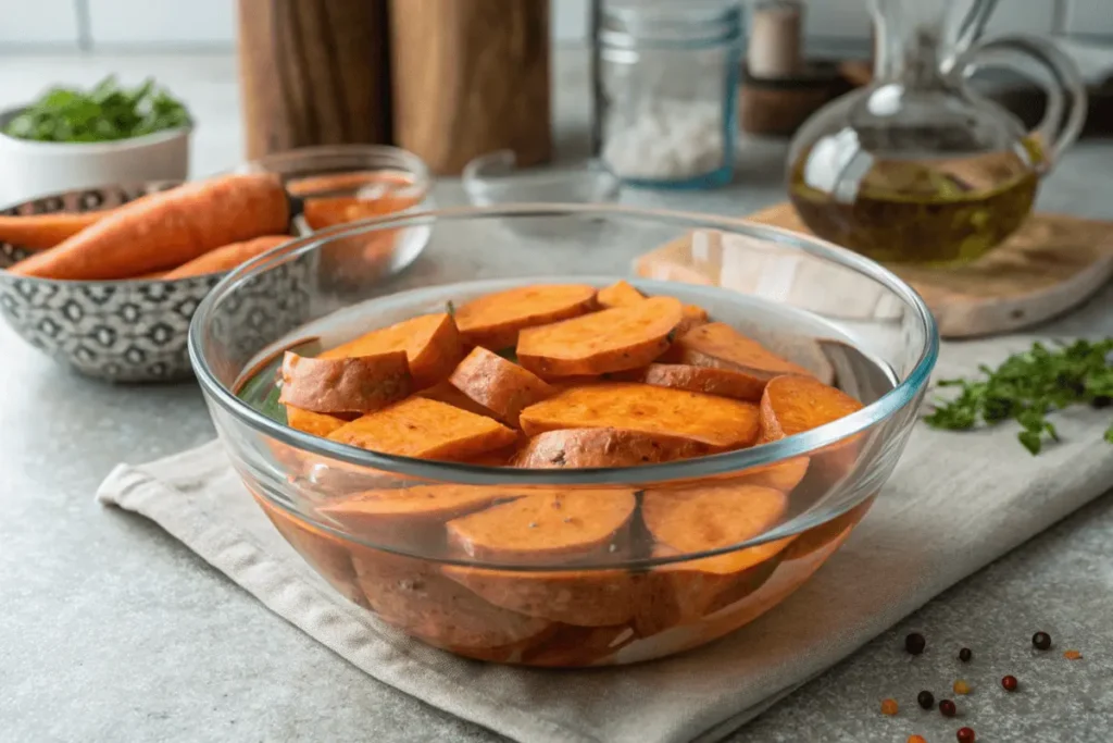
[request] How long would a straight line from the orange sweet potato round seen at (601, 339) to the sweet potato slice seen at (647, 413) be? Measure in centimetres. Answer in JSON.
[reply] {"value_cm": 5.6}
[request] For my depth test, please say which of the whole carrot seen at (169, 230) and the glass bottle handle is the farther object. Answer in JSON.
[reply] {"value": "glass bottle handle"}
[request] Work out whether the glass bowl seen at (690, 494) or the orange sweet potato round seen at (601, 339) is the more distant one. Answer in JSON.
[reply] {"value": "orange sweet potato round"}
